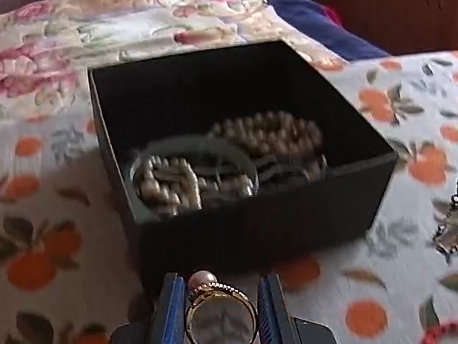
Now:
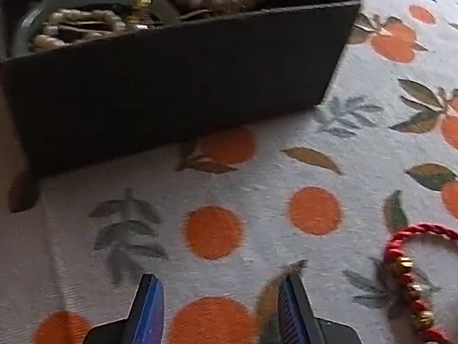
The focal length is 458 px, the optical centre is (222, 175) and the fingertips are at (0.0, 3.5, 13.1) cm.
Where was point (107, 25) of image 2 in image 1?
[197, 173]
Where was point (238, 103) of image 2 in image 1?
[306, 238]
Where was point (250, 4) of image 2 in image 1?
[310, 153]
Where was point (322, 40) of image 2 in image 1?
[369, 187]
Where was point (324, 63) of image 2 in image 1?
[370, 203]
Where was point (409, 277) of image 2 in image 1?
out of view
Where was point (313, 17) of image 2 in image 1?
[362, 175]
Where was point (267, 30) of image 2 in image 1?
[328, 187]
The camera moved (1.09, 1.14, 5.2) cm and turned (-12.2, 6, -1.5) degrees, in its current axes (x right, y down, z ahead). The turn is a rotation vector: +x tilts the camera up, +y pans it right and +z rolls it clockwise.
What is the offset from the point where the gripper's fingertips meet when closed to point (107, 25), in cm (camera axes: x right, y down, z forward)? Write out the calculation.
In image 1: (197, 173)
Lens distortion: too large to triangulate
Depth ≈ 18.6 cm
Right of the camera ≈ -5.0 cm
Down from the camera ≈ -6.5 cm
Offset = (right, down, depth) - fingertips = (-5.0, -6.5, 18.6) - (0.0, 3.5, 13.1) = (-5.0, -10.0, 5.5) cm
Is that point where the fingertips would close? no
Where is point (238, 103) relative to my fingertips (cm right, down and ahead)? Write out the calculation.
In image 1: (306, 238)
Lens distortion: too large to triangulate
Depth ≈ 17.0 cm
Right of the camera = (x - centre x) × depth / focal length = (238 - 222) × 17.0 / 458 = 0.6 cm
Down from the camera = (y - centre y) × depth / focal length = (103 - 175) × 17.0 / 458 = -2.7 cm
Offset = (right, down, depth) - fingertips = (0.6, -2.7, 17.0) - (0.0, 3.5, 13.1) = (0.6, -6.2, 3.9) cm
Is that point where the fingertips would close? no
